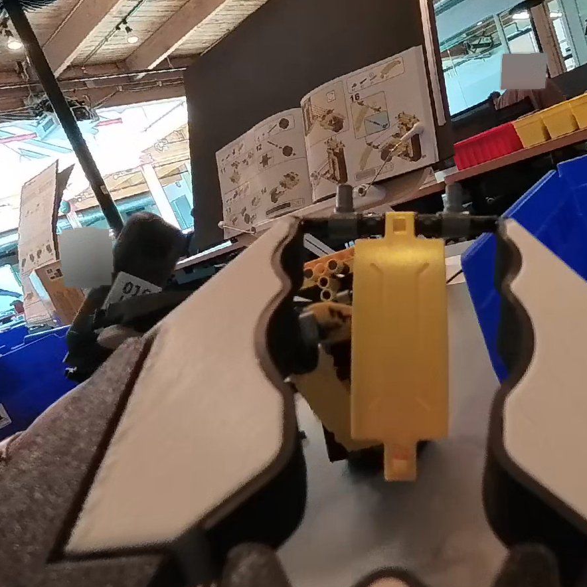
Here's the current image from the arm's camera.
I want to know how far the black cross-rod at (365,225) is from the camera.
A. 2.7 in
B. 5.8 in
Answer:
B
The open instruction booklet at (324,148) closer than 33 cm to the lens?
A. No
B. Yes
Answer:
A
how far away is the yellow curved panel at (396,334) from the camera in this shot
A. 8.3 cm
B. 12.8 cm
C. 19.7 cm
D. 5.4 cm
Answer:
B
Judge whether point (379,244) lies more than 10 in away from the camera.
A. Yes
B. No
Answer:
B
